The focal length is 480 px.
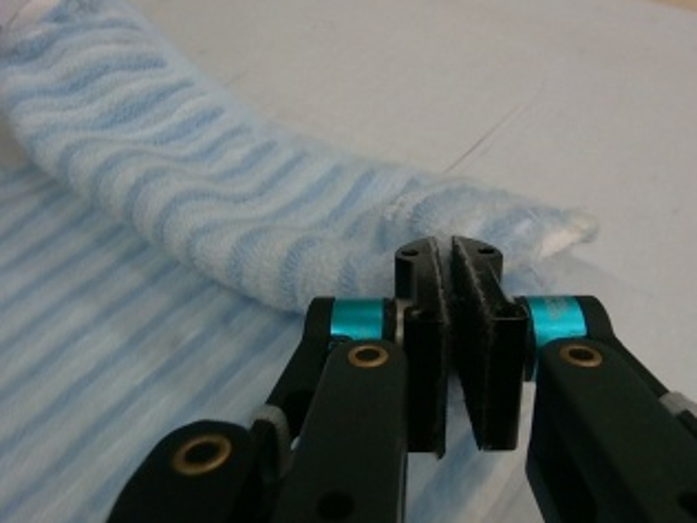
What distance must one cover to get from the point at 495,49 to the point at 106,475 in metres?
0.263

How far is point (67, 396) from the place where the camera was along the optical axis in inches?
6.61

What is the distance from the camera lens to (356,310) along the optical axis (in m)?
0.085

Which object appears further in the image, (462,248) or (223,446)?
(462,248)

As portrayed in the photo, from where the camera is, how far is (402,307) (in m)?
0.083

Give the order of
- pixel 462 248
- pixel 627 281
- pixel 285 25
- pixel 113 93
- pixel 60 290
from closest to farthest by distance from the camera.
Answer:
1. pixel 462 248
2. pixel 627 281
3. pixel 60 290
4. pixel 113 93
5. pixel 285 25

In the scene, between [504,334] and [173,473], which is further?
[504,334]

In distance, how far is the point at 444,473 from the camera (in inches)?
5.22

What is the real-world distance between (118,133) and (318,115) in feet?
0.299

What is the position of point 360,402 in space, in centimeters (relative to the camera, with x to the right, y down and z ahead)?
(0.2, 1.8, 6.0)

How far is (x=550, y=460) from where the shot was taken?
0.067 m

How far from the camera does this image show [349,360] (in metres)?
0.068

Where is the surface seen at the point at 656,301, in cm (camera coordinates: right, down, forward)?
(10.5, 1.4, 15.4)

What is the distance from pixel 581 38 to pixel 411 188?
159 millimetres

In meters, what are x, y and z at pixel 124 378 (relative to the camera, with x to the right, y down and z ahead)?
(-0.075, 0.039, 0.169)

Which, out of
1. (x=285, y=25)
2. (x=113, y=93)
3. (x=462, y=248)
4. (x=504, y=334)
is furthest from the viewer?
(x=285, y=25)

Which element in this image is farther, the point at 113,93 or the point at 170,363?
the point at 113,93

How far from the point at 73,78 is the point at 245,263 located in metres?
0.130

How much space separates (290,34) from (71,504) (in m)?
0.267

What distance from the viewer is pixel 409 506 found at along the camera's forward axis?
12.9 centimetres

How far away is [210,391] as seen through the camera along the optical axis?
16.0cm

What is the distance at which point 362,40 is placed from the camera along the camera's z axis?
286 millimetres

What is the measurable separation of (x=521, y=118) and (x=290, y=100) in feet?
0.392
